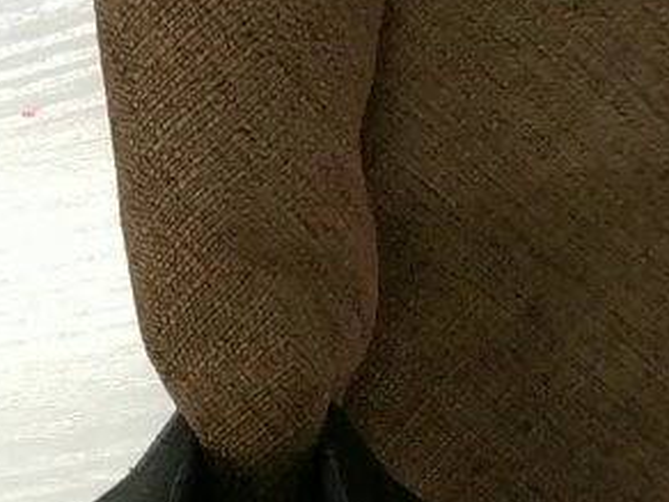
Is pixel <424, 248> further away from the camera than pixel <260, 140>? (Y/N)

Y

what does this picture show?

a close-up of a gripper pinching a folded piece of brown cloth over a whitish surface.

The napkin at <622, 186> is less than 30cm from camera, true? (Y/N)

Y

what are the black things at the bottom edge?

they look like the tips of the gripper's fingers.

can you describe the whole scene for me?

a piece of brown woven fabric fills most of the view, with a fold running down it that's pinched between dark gripper fingers at the bottom. to the left is a pale, whitish surface with faint streaks and a tiny reddish mark near the top.

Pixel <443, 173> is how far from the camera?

Estimated at 15.3cm.

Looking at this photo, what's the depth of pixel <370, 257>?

About 14.3cm.

